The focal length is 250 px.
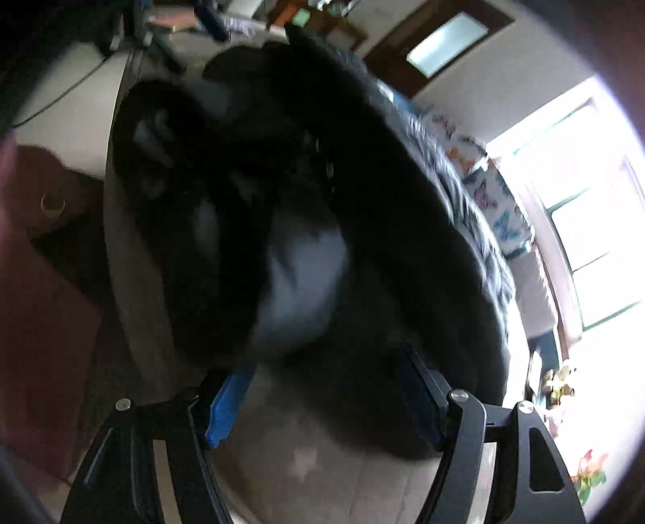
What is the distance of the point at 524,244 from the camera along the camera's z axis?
4.417 feet

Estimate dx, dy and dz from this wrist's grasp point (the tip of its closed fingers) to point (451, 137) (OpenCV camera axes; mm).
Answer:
(931, -1073, 1297)

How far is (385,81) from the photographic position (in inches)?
73.10

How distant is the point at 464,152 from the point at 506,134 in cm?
50.7

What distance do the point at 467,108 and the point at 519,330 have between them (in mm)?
1920

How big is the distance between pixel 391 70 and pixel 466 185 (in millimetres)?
1505

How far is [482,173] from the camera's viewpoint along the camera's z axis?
1421mm

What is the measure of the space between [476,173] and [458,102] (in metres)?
0.68

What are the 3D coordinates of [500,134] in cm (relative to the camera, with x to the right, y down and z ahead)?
(138.5, -113.7, 132.7)

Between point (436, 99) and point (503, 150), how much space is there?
2.755ft

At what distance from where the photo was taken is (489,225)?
142.0 centimetres

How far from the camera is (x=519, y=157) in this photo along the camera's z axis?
1.74 metres

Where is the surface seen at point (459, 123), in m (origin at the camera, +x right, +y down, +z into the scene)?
(1.114, -1.277, 1.514)

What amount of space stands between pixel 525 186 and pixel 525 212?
78.5 cm

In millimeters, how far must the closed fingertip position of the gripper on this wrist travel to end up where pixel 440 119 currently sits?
1996

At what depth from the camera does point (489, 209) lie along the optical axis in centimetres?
139.9

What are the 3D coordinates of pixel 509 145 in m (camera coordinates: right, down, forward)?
(1.773, -1.279, 1.608)

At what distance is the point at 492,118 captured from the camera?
4.325 ft

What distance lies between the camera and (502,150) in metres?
1.68

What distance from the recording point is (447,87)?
144.6 cm
